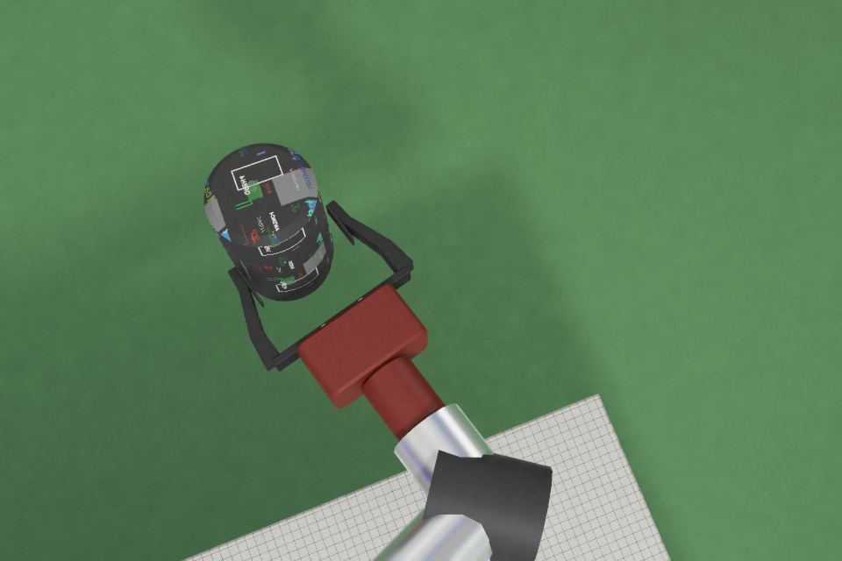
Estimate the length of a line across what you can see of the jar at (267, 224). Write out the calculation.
Real size ≈ 8.0 cm
Edges: (224, 246), (320, 198)
Size in the image = sqrt((320 - 224)^2 + (246 - 198)^2) = 107 px
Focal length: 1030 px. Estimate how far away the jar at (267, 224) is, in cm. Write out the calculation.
Distance = focal length * real size / size in the image = 1030 * 8.0 / 107 = 77.0 cm
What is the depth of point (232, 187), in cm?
75.3
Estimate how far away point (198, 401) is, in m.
1.597
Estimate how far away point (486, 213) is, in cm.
166.3
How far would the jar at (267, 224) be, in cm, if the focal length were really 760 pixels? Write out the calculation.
Distance = focal length * real size / size in the image = 760 * 8.0 / 107 = 56.8 cm
